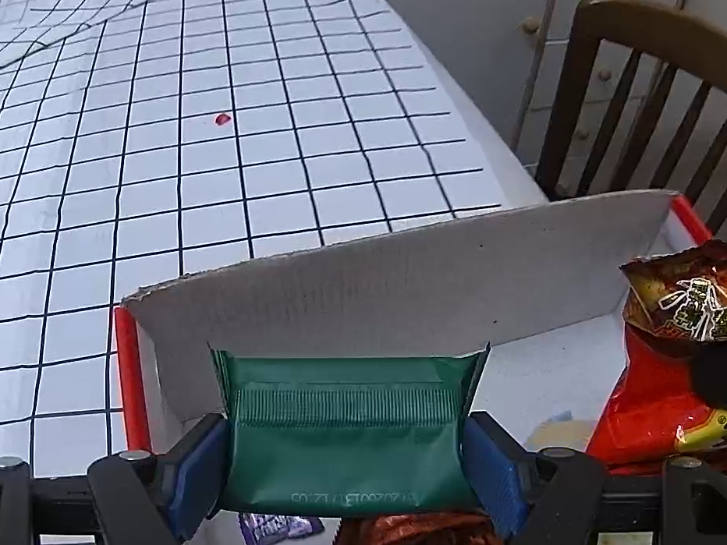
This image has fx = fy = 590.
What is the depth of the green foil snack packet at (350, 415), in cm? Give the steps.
True size ≈ 4.1 cm
Edge pixels: (350, 357), (352, 515)
Size in the image = sqrt((352 - 350)^2 + (515 - 357)^2) = 158 px
Depth = focal length * true size / size in the image = 590 * 4.1 / 158 = 15.3 cm
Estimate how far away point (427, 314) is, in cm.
28.9
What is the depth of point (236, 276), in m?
0.232
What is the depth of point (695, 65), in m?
0.630
